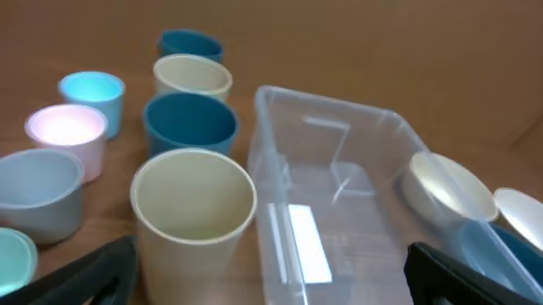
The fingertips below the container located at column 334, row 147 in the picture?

Yes.

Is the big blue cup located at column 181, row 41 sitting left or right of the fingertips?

To grasp the big blue cup located at column 181, row 41, the jaws have to slide left.

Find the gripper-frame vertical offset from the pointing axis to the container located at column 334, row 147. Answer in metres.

The up/down move of the end effector in its own frame that lines it up with the container located at column 334, row 147 is 0.144 m down.

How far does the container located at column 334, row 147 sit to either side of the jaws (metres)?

The sideways correction needed to align the end effector with the container located at column 334, row 147 is 0.115 m to the right.

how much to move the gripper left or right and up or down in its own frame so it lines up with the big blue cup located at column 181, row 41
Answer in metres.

To line the gripper up with the big blue cup located at column 181, row 41 in its own frame, it should move 0.143 m to the left and 0.040 m up.

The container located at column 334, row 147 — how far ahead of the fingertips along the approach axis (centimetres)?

For the fingertips to be even with the container located at column 334, row 147, the arm must advance 39.4 cm.

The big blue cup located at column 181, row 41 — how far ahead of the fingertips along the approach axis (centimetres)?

The gripper's remaining advance to be level with the big blue cup located at column 181, row 41 is 39.3 cm.

